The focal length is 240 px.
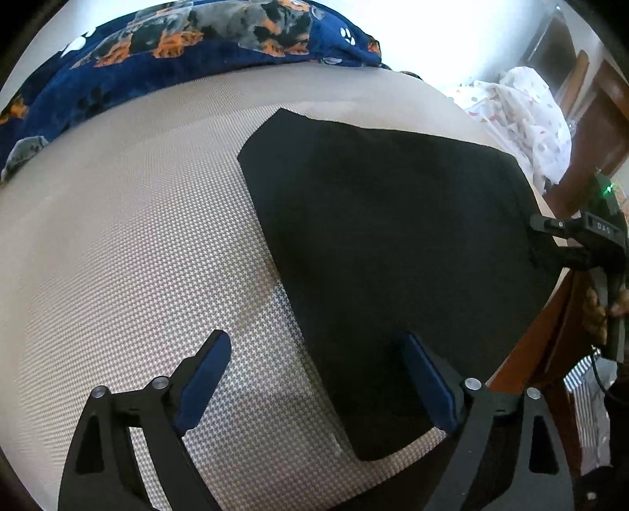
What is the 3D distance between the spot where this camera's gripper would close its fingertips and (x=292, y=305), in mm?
23

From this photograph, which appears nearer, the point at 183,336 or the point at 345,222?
the point at 183,336

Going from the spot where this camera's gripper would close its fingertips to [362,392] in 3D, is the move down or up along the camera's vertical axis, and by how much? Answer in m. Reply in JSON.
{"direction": "down", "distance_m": 0.035}

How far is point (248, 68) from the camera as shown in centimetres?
31.8

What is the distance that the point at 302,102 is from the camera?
10.83 inches

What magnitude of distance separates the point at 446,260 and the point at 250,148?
0.19 m

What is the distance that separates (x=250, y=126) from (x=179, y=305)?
201 mm

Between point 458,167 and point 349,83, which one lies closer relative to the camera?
point 458,167

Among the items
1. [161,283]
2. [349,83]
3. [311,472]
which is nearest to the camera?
[311,472]

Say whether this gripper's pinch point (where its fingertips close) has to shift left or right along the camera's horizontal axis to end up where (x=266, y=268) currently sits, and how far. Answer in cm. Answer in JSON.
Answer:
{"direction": "left", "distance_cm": 3.2}

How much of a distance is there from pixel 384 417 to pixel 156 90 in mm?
489

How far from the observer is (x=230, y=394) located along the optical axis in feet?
0.38

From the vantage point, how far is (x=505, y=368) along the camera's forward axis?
0.510 feet

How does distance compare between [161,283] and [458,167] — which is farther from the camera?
[458,167]

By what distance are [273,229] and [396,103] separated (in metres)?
0.37

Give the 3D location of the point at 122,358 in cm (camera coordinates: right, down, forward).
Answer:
(-11.9, 5.7, 10.6)

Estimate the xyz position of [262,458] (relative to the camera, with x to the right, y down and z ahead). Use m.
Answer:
(-0.029, 0.107, 0.101)

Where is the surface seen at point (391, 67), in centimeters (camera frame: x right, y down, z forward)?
(24.7, -64.1, 55.8)

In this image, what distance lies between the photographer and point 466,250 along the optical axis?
0.16 meters

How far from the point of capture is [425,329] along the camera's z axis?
5.29 inches

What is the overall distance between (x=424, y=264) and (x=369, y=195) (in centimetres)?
6.3

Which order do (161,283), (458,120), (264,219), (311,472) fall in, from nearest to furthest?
(311,472)
(161,283)
(264,219)
(458,120)

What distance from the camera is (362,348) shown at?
0.13 m

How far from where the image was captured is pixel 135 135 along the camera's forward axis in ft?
0.64

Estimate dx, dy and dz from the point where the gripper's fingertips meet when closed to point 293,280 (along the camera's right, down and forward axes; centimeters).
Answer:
(-1.3, -2.6, 1.8)

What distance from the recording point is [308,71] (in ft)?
1.15

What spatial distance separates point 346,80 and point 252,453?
528 mm
